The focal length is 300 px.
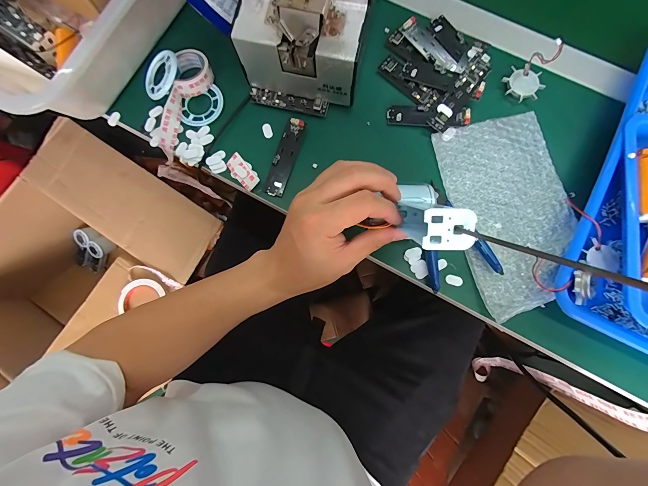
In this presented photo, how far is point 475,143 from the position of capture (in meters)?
0.34

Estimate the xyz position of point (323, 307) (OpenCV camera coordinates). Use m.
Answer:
(-0.002, 0.189, 0.885)

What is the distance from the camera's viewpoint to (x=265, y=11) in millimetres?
288

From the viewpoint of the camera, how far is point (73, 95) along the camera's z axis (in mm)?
302

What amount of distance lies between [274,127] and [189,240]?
404mm

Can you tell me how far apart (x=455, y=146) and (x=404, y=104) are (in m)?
0.08

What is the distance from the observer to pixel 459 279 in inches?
12.84

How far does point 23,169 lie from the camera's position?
727 mm

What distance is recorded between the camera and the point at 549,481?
0.21 meters

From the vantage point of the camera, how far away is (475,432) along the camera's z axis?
0.75 meters

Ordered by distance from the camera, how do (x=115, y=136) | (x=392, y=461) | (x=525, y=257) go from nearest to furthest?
(x=525, y=257) → (x=392, y=461) → (x=115, y=136)

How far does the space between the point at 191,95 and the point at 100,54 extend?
0.288ft

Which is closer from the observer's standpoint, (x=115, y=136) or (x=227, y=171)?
(x=227, y=171)

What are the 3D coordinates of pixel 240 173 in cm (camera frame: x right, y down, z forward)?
(-9.4, -7.9, 34.2)

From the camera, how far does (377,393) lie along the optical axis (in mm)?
450

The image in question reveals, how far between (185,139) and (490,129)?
1.150ft

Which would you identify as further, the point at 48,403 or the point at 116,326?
the point at 116,326

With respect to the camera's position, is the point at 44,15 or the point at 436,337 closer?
the point at 44,15

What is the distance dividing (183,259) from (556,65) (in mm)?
698

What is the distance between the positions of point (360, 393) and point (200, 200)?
1.851 ft

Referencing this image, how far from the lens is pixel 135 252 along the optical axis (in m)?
0.67

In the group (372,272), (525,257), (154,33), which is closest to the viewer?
(525,257)

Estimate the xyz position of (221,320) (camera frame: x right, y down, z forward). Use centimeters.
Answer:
(-10.5, 7.9, 30.8)
